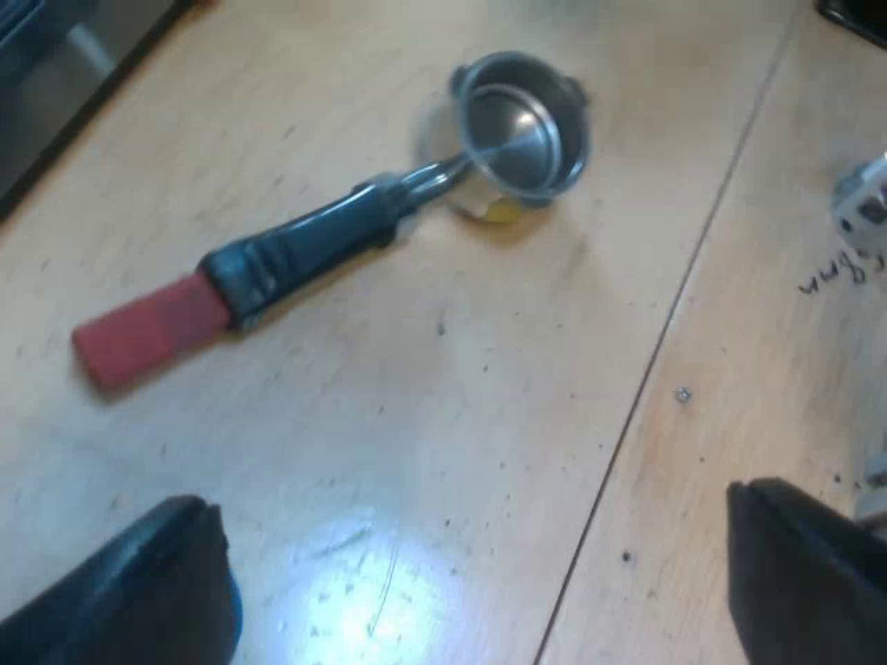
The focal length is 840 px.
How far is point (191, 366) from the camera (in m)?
0.30
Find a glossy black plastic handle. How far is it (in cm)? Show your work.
Pixel: (259, 269)
Opposite edges: (221, 293), (400, 197)
Apparent size = sqrt((400 - 221)^2 + (293 - 197)^2) = 203 px
Physical size: about 7.6 cm
Depth = focal length * physical size / apparent size = 840 * 7.6 / 203 = 31.4 cm
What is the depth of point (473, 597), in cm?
28.6
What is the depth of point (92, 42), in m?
0.30
